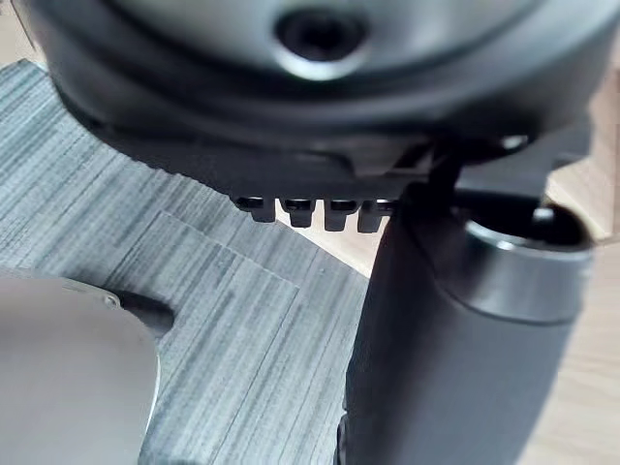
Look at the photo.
How much deeper does pixel [284, 282] sit in the image than pixel [542, 123]? Round it.

approx. 61cm

How far is pixel [349, 419] from me, looking through this camera? Round it.

approx. 7cm

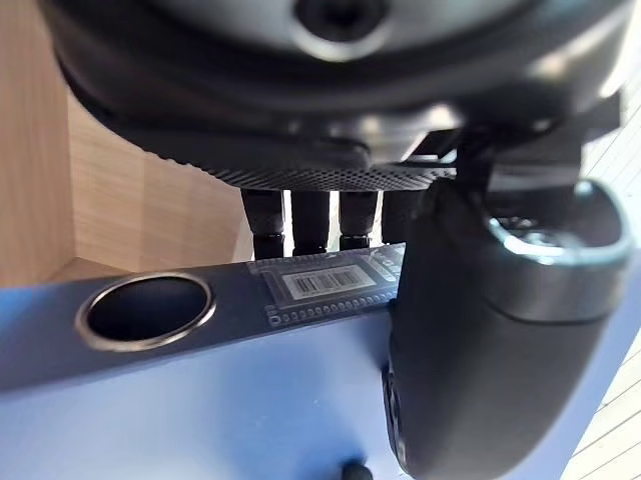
How far is pixel [354, 363] from me, looking through this camera? Round it.

approx. 8cm

